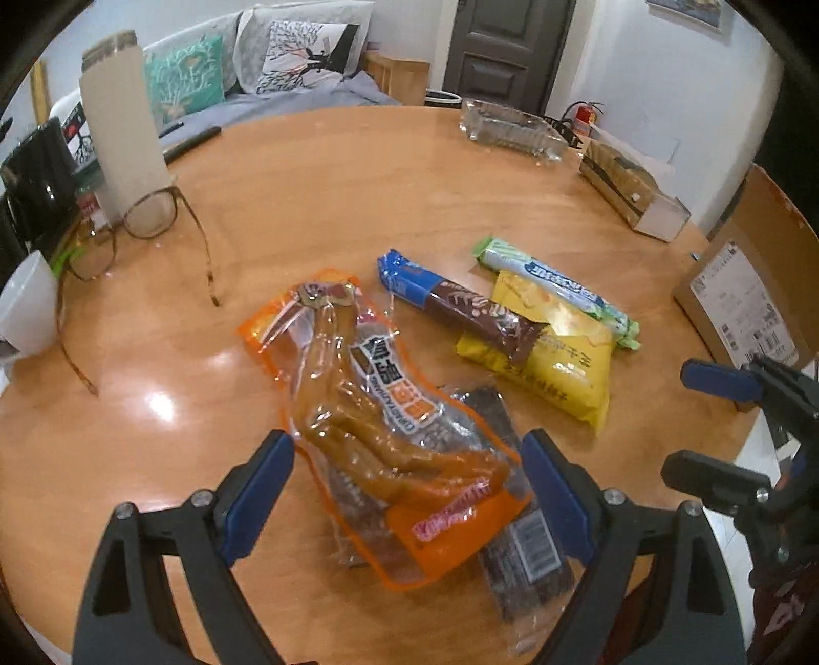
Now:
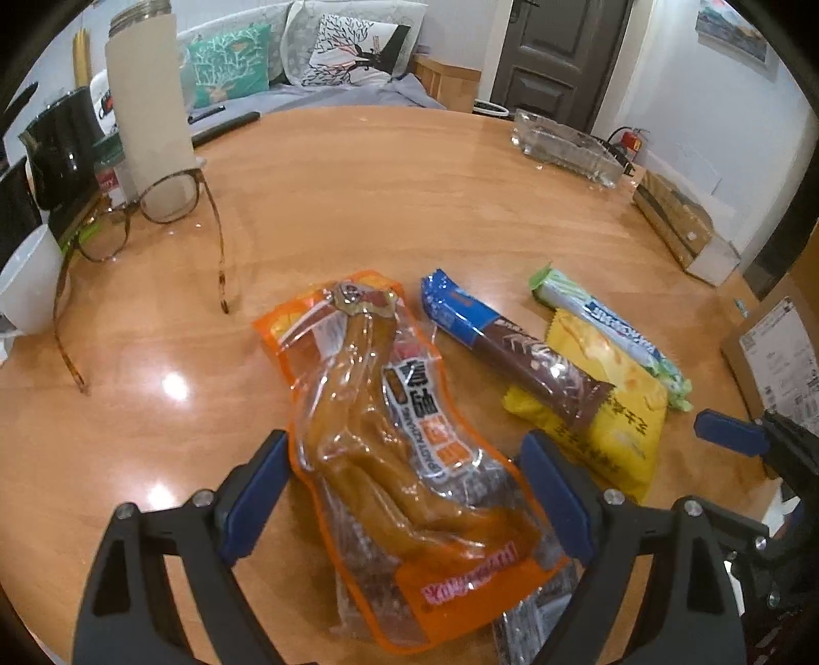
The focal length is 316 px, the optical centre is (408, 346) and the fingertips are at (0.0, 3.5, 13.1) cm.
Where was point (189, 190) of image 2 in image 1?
[167, 206]
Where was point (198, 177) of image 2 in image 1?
[176, 194]
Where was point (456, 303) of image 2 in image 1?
[408, 274]
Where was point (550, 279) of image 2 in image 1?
[491, 247]
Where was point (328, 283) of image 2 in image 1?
[294, 285]
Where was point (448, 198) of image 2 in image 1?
[404, 189]
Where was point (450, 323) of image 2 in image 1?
[404, 290]
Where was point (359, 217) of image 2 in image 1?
[324, 214]
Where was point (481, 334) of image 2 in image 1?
[430, 295]
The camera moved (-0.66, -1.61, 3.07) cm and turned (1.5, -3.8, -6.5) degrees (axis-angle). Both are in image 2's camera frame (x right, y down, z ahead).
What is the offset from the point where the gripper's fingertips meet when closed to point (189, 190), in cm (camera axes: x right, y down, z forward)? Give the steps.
In image 1: (167, 206)
Lens distortion: too large to triangulate
Depth ≈ 19.7 cm
Right of the camera ≈ -18.9 cm
Down from the camera ≈ -13.5 cm
From the fingertips = (right, down, depth) - fingertips = (-18.9, -13.5, 19.7) - (0.0, 3.5, 13.1) = (-18.9, -17.0, 6.6) cm
Would closing now pinch that exact spot? no
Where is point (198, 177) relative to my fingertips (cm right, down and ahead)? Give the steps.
In image 1: (176, 194)
Lens distortion: too large to triangulate
Depth ≈ 18.4 cm
Right of the camera ≈ -16.9 cm
Down from the camera ≈ -13.6 cm
From the fingertips = (right, down, depth) - fingertips = (-16.9, -13.6, 18.4) - (0.0, 3.5, 13.1) = (-16.9, -17.1, 5.3) cm
Would closing now pinch that exact spot? no
